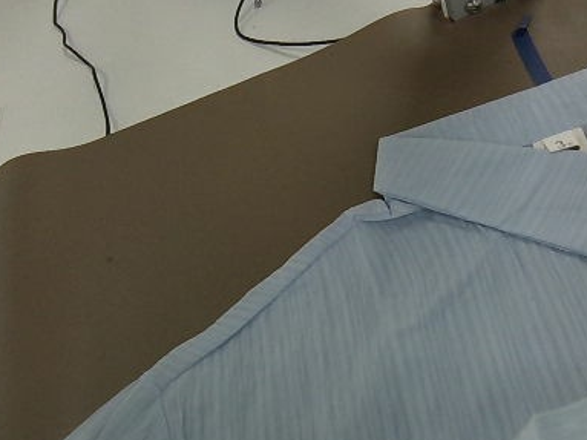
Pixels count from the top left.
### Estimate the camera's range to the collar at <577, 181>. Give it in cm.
Estimated at 35.5 cm.

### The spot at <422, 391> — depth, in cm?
About 31.8 cm from the camera.

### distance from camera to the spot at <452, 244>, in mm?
About 360 mm.

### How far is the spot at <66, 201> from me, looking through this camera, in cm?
Depth: 49.0 cm.

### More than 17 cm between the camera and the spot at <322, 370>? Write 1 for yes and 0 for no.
1

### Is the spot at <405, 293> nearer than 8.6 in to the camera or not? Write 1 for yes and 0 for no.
0

